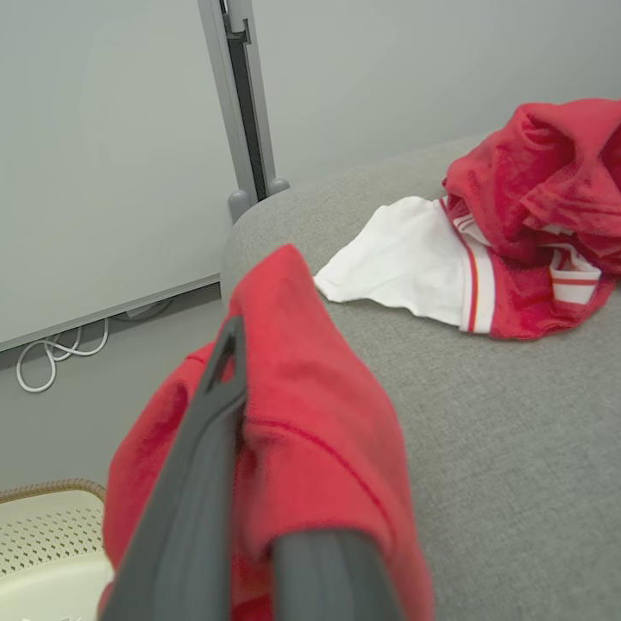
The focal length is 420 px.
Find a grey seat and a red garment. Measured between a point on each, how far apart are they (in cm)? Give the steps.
Grey seat: pixel (610, 438), depth ≈ 19.9 cm
Red garment: pixel (587, 179), depth ≈ 21.5 cm
Difference in the image plane ≈ 13.2 cm
Depth difference = 21.5 − 19.9 = 1.6 cm
Distance = √(difference in the image plane² + depth difference²) = √(13.2² + 1.6²) = 13.3 cm
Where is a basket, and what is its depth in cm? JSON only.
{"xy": [1, 559], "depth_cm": 52.0}
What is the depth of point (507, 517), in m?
0.189
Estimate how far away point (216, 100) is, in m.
0.674
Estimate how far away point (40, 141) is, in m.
0.639
